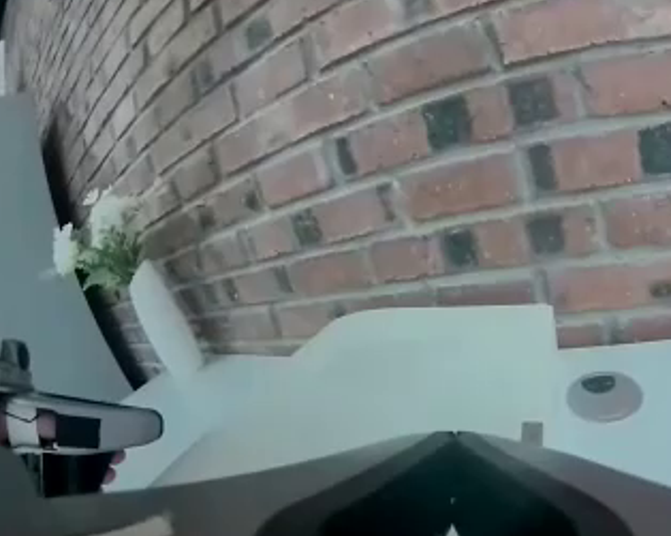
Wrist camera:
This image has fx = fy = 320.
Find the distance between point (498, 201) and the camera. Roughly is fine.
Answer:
~26 centimeters
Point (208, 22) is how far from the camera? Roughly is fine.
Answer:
~39 centimeters
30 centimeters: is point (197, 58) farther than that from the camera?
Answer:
Yes
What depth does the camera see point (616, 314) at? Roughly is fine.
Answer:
~22 centimeters
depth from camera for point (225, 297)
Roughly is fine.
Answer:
~55 centimeters
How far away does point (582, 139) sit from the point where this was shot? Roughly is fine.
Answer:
~20 centimeters
